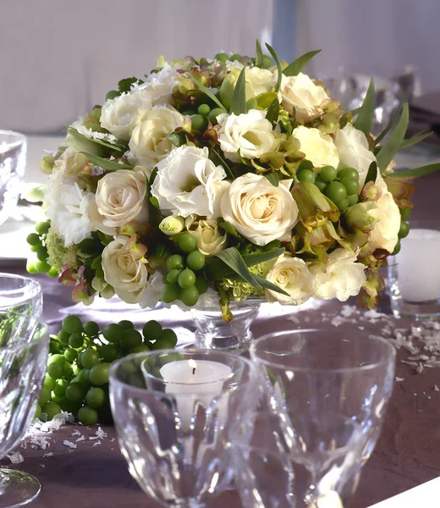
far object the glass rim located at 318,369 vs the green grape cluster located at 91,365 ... The green grape cluster
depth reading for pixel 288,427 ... 77.6 cm
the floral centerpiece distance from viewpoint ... 92.0 cm
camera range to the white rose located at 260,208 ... 90.7 cm
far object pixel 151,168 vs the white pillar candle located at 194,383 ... Pixel 151,168
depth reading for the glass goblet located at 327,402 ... 78.9 cm
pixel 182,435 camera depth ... 73.4 cm
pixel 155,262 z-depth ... 93.9 cm
